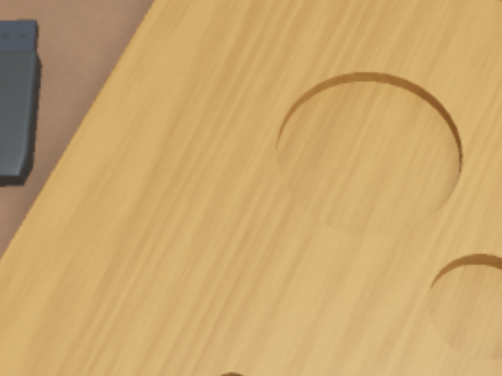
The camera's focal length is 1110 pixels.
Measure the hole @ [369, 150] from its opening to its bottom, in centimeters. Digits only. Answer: 0.5
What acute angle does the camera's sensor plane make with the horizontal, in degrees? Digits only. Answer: 27
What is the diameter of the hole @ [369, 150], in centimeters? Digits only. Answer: 4.8
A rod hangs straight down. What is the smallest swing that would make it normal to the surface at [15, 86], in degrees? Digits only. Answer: 0
